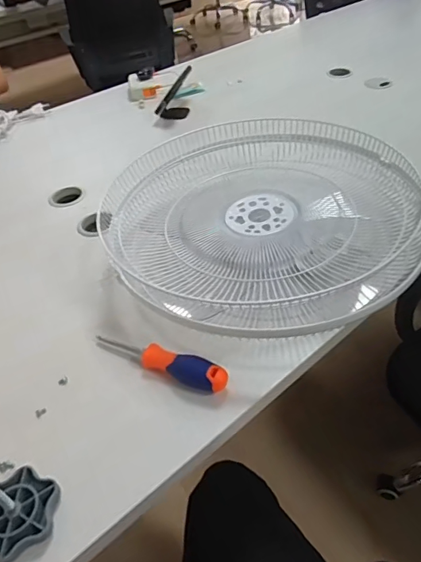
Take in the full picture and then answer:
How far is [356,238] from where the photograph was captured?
60.6 centimetres

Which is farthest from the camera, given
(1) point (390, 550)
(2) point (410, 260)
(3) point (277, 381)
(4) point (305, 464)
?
(4) point (305, 464)

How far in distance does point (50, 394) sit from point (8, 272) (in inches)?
10.54

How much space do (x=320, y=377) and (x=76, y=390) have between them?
88.8 cm

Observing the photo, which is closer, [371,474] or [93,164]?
[93,164]

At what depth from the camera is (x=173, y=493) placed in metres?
1.154

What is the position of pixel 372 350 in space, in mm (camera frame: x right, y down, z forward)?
(445, 189, 1229)

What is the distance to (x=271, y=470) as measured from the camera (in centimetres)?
124.6

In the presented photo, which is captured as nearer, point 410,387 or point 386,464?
point 410,387

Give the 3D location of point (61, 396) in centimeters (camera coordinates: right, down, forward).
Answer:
(-17.3, 13.4, 54.8)

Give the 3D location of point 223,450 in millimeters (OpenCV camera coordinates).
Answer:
(37, 472, 1301)

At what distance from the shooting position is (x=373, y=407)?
1233mm

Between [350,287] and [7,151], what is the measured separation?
35.36 inches

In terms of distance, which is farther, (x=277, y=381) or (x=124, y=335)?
(x=124, y=335)

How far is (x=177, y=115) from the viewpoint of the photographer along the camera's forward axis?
1092 mm

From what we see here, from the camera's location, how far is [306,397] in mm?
1282

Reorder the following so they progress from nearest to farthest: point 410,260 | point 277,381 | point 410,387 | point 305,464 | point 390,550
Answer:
point 277,381 → point 410,260 → point 410,387 → point 390,550 → point 305,464

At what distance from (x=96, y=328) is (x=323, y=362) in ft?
2.799

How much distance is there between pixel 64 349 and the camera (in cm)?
59.2

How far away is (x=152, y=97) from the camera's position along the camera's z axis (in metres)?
1.187

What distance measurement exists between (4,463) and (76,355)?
0.138 m

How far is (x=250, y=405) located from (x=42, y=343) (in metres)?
0.286

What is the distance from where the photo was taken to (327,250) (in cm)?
65.0
